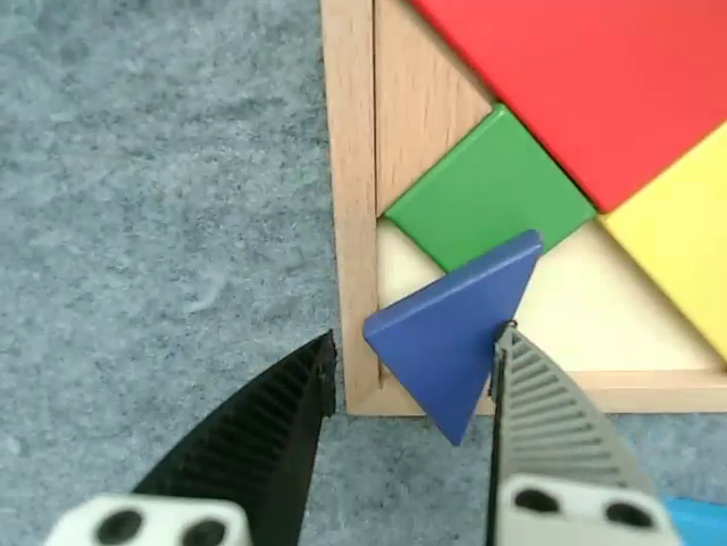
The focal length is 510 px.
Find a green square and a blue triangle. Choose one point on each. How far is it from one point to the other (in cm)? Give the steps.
Green square: at (495, 188), depth ≈ 11.5 cm
Blue triangle: at (435, 336), depth ≈ 12.5 cm
Offset across the image ≈ 3.7 cm
Depth offset = 12.5 − 11.5 = 1.0 cm
Straight-line distance = √(offset across the image² + depth offset²) = √(3.7² + 1.0²) = 3.8 cm
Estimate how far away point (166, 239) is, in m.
0.134
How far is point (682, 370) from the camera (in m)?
0.145
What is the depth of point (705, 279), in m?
0.125
